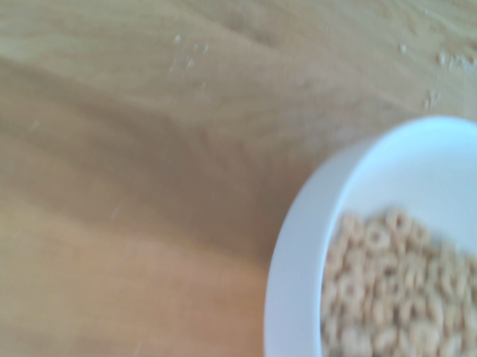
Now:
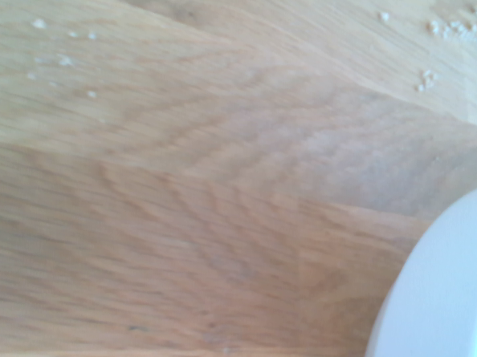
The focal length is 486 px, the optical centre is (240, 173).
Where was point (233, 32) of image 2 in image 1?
[293, 52]
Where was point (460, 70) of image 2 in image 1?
[460, 93]
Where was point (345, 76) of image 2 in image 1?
[369, 89]
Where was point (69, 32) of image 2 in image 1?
[193, 45]
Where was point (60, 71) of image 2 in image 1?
[186, 69]
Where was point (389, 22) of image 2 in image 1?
[406, 52]
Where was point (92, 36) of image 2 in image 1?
[207, 48]
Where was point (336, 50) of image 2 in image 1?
[364, 70]
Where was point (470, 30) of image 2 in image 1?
[471, 63]
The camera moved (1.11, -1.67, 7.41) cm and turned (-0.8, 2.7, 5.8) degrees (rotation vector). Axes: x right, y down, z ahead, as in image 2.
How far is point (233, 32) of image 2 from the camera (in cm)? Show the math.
Match in image 1: (293, 52)
Lens distortion: small
With the camera's turn undone = (293, 52) rotated by (0.8, -2.7, -5.8) degrees = (257, 42)
Shift in x = 257 − 233 = 24 px
Pixels from centre = 257 − 240 = 17 px
Depth = (focal length × move right − pixels from centre × move ahead) ÷ shift = (486 × 1.11 − 17 × 7.41) ÷ 24 = (539.46 − 125.97) ÷ 24 = 413.49 ÷ 24 = 17.2 cm
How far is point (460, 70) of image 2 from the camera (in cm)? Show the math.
Match in image 1: (460, 93)
Lens distortion: small
With the camera's turn undone = (460, 93) rotated by (0.8, -2.7, -5.8) degrees = (424, 67)
Shift in x = 424 − 460 = -36 px
Pixels from centre = 424 − 240 = 184 px
Depth = (focal length × move right − pixels from centre × move ahead) ÷ shift = (486 × 1.11 − 184 × 7.41) ÷ (-36) = (539.46 − 1363.44) ÷ (-36) = -823.98 ÷ (-36) = 22.9 cm
